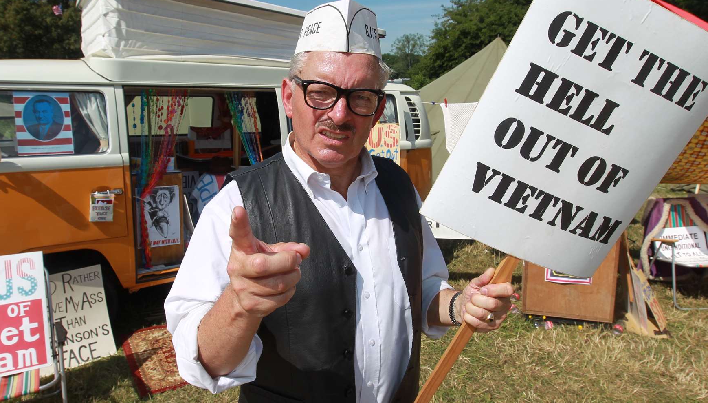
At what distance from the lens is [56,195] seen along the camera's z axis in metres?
3.38

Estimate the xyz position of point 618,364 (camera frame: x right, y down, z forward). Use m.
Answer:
(2.16, 1.33, 3.75)

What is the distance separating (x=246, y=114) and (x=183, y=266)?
4167 millimetres

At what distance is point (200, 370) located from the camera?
1066mm

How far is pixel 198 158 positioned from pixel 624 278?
518 centimetres

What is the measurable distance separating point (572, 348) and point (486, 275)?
10.6 feet

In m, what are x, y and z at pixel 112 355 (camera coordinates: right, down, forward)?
(-2.00, 1.27, 3.70)

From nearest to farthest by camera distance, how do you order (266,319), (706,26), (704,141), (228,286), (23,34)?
(228,286) → (266,319) → (706,26) → (704,141) → (23,34)

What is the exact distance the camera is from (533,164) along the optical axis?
3.89 ft

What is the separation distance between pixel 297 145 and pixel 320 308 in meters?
0.53

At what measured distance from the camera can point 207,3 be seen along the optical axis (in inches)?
165

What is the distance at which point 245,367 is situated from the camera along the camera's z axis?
110cm

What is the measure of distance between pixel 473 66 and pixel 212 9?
18.1 feet

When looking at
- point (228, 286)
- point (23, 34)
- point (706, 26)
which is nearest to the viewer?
point (228, 286)

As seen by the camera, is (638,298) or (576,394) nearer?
(576,394)

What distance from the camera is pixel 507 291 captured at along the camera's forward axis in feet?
3.99

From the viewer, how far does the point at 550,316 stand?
14.2ft

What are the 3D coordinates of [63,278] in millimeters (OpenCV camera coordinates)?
(-2350, 621, 3614)

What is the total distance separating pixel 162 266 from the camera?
431 cm

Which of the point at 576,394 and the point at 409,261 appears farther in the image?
the point at 576,394

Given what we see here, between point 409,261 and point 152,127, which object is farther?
point 152,127

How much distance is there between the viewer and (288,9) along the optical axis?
186 inches

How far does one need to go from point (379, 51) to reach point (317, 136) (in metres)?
0.36
